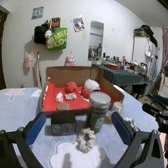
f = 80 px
<question>Depth to the beige scrunchie at 85,140, please. Answer in centimeters.</question>
<answer>Approx. 19.0 centimetres</answer>
<question>Compute the depth of the green jar at 97,111 in camera coordinates. Answer in centimeters.</question>
<answer>Approx. 18.3 centimetres</answer>
<question>Estimate the camera's range to the pale tablecloth at 13,109. Answer in centimeters.</question>
<answer>Approx. 23.5 centimetres</answer>
